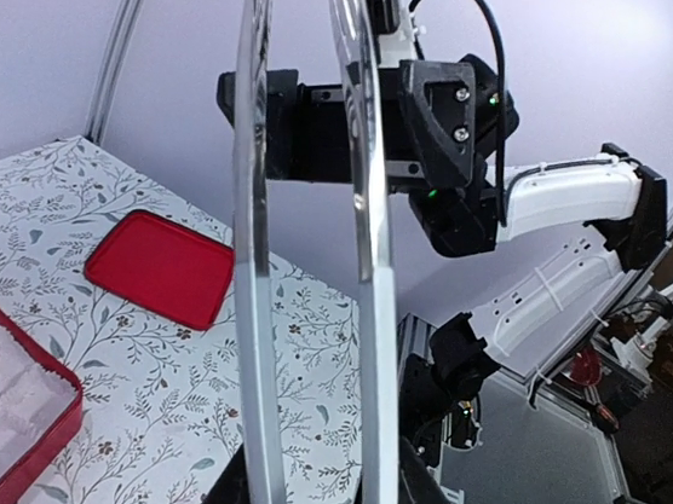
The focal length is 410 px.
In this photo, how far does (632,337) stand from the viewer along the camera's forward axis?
106.1 cm

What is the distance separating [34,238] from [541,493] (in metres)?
0.805

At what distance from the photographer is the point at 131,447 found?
318 mm

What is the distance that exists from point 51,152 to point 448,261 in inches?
28.54

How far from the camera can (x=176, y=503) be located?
29.8 centimetres

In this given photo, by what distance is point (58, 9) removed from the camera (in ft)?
1.555

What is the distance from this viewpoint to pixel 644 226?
0.353 metres

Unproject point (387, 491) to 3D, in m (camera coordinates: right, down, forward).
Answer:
(0.009, 0.042, 0.064)

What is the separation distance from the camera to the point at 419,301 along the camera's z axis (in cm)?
72.9

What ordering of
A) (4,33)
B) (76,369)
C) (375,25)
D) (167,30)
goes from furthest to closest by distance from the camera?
(167,30) → (4,33) → (76,369) → (375,25)

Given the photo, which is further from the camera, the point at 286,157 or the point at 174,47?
the point at 174,47

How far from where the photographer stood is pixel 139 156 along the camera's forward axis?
2.428 ft

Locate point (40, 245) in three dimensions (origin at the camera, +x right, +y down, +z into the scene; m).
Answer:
(-0.380, -0.006, 0.437)

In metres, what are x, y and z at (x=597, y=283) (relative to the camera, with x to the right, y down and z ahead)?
(0.303, 0.037, 0.414)

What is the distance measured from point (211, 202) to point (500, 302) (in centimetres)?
53.0

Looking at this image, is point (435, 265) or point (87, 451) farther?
point (435, 265)

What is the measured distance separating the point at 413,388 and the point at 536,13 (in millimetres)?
577

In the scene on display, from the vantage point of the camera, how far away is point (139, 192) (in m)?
0.640

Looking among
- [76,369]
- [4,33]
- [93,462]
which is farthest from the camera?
[4,33]

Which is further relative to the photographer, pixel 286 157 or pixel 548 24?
pixel 548 24

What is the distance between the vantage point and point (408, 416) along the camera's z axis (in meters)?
0.517

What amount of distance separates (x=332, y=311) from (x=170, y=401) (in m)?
0.315

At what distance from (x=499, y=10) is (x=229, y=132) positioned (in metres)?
0.486
